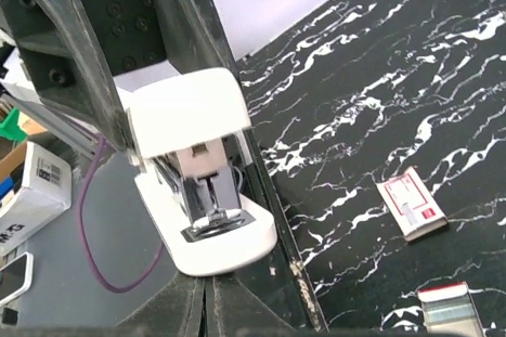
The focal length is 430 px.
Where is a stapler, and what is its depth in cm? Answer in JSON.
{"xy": [216, 232], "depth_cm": 12.7}
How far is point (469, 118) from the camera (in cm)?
42.3
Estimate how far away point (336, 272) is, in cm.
42.8
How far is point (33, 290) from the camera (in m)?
0.757
